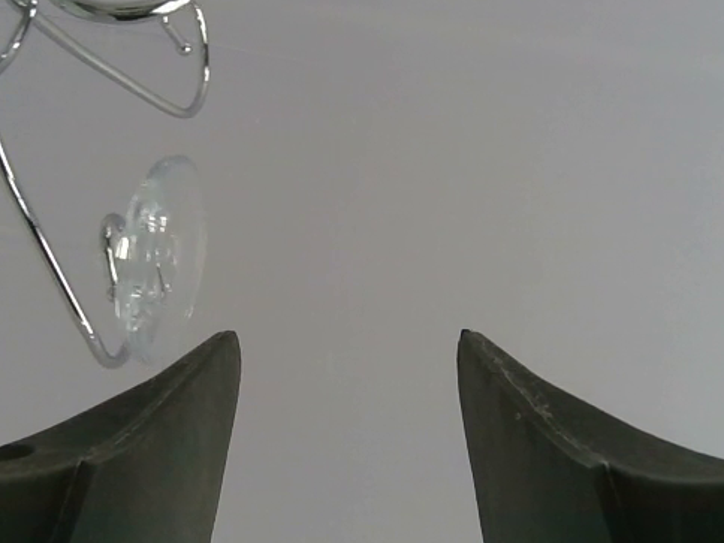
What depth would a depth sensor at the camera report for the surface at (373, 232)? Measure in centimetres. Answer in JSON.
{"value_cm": 38.5}

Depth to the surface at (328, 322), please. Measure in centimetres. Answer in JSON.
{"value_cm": 38.0}

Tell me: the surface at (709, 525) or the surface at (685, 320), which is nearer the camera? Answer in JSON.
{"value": "surface at (709, 525)"}

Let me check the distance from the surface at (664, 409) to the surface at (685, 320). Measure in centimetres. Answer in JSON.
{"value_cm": 6.0}

